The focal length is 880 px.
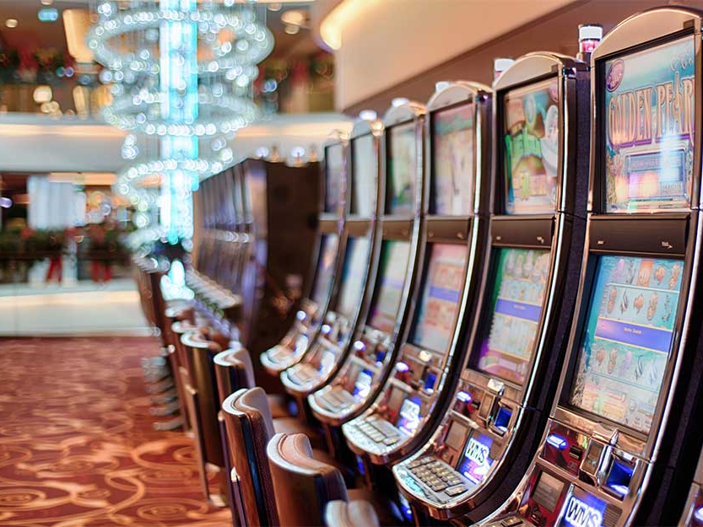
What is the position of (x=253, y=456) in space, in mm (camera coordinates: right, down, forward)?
(-206, 406, 1863)

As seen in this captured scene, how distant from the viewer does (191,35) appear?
30.8 feet

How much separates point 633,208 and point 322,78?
1428 cm

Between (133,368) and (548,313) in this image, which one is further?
(133,368)

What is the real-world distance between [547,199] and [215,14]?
6514mm

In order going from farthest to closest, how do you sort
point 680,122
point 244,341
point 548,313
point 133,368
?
1. point 133,368
2. point 244,341
3. point 548,313
4. point 680,122

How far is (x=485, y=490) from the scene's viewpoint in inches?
84.9

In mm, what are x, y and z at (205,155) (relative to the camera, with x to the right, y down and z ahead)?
(-2581, -1910, 15675)

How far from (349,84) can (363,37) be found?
0.45 meters

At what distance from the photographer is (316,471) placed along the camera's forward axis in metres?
1.40

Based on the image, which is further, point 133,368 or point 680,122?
point 133,368

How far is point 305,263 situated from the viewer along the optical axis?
5.95 m

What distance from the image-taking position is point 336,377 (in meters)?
3.74

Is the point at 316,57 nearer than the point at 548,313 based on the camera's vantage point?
No

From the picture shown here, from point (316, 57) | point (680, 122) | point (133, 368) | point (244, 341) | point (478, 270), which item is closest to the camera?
point (680, 122)

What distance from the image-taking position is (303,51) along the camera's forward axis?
16626 millimetres

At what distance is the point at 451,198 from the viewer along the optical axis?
3.04 metres

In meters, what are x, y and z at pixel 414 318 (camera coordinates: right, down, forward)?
(0.23, 0.20, 3.19)

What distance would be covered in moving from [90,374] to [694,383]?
6766 mm

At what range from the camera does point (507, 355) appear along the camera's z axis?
247 cm

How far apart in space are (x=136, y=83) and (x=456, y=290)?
12.8 meters

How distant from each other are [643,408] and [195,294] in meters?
6.71

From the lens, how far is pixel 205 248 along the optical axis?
1026 centimetres
